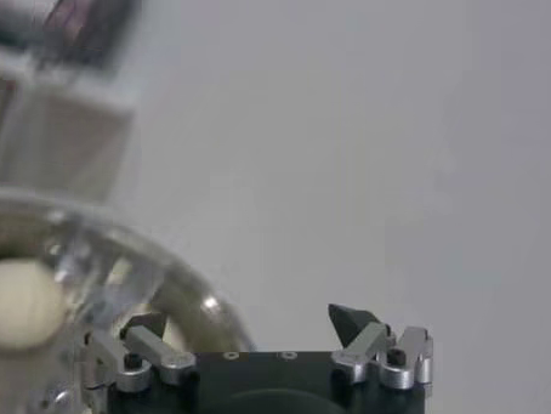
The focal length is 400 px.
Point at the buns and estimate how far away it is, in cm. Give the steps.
Pixel: (12, 305)
Edge pixels: (14, 259), (14, 350)
Size in the image = 350 - 259 = 91 px
Physical size ~ 7.4 cm
Distance = focal length * physical size / size in the image = 400 * 7.4 / 91 = 32.5 cm
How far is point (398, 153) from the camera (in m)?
0.490
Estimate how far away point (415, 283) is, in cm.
45.5
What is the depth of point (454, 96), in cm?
45.7
